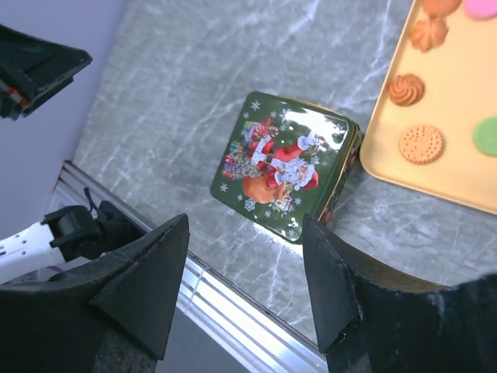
Estimate how much forward motion is left before the fingertips come level with the orange swirl at (406, 89). Measure in centimeters. No need to be exact. Format: JSON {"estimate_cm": 26}
Estimate how much forward motion is left before the fingertips come level with the yellow tray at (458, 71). Measure in centimeters. No need to be exact. Format: JSON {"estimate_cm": 26}
Estimate how much forward motion is left before the fingertips come level with the box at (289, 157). Measure in centimeters. No need to be exact. Format: JSON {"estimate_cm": 20}
Give the horizontal offset in the image from the fingertips to the orange swirl at (406, 89). Measure in centimeters. No need to be exact. Format: JSON Positive means right. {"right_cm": 19}
Should the end effector go left or right so it's aligned with the box? Format: JSON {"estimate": "right"}
By how much, and which way, is the yellow tray off to the side of the gripper in centimeters? No need to be exact. Format: JSON Use signs: + is right. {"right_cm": 25}
